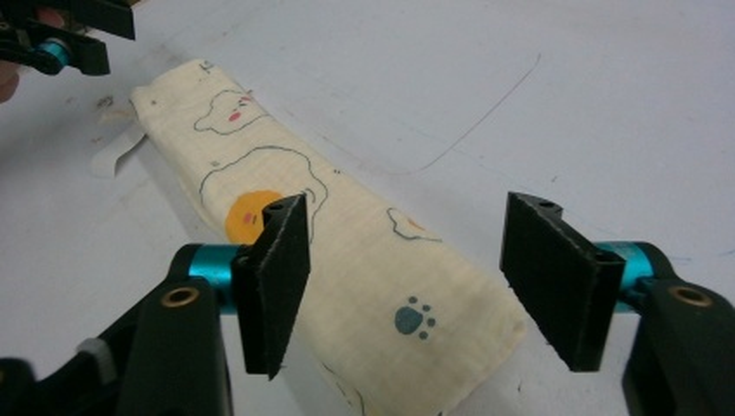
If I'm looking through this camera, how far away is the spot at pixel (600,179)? Somewhere near 0.178 metres.
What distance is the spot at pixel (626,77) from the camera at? I'd say 0.211 metres.
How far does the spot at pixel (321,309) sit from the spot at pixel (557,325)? ~0.088 metres
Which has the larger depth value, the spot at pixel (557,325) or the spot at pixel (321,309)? The spot at pixel (321,309) is further.
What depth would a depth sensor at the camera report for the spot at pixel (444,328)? The depth is 0.129 metres.
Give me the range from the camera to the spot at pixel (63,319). The spot at pixel (63,319) sits about 0.207 metres away.
